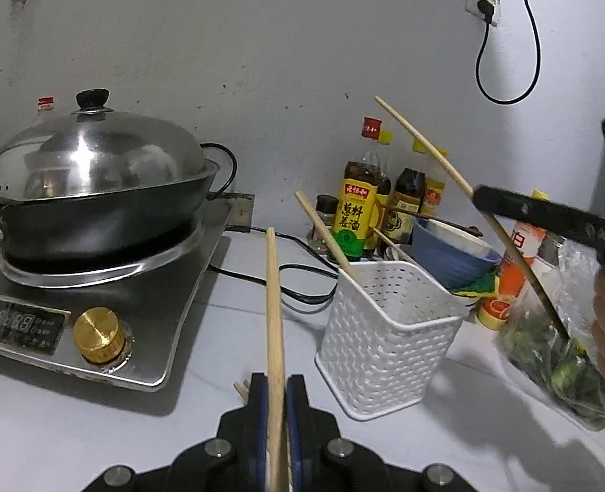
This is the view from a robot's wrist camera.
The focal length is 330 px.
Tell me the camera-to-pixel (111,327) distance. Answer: 198 mm
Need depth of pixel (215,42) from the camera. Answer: 513 mm
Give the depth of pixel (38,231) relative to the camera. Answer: 211 mm
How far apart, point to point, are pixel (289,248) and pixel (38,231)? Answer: 450 mm
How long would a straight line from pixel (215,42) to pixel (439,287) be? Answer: 561 mm
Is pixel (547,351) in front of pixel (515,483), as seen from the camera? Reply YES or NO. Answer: NO
